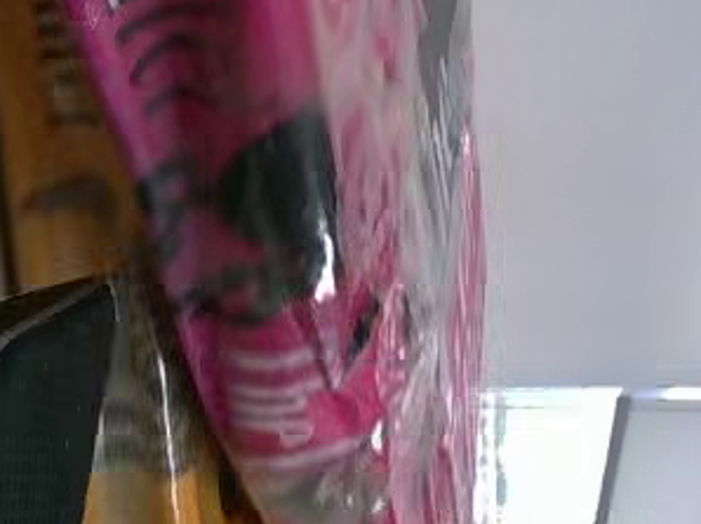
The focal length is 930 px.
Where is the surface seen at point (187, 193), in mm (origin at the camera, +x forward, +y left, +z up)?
(94, 17, 7)

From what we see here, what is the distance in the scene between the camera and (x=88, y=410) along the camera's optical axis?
91 millimetres

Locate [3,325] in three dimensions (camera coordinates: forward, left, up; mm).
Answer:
(79, 30, -5)

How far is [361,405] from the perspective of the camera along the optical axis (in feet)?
0.377

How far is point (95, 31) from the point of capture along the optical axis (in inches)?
3.30

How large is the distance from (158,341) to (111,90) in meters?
0.038

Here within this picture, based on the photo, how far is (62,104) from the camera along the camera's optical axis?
0.370 ft

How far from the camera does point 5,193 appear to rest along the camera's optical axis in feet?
0.386

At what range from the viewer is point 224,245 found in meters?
0.096

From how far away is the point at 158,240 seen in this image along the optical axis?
99 mm

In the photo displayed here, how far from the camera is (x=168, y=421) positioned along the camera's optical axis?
0.117 meters

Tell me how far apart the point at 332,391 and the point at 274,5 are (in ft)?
0.155

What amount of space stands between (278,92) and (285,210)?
0.49 inches

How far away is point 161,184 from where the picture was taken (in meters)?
0.094

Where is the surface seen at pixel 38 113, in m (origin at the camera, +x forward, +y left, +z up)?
(0.113, 0.038, 0.018)
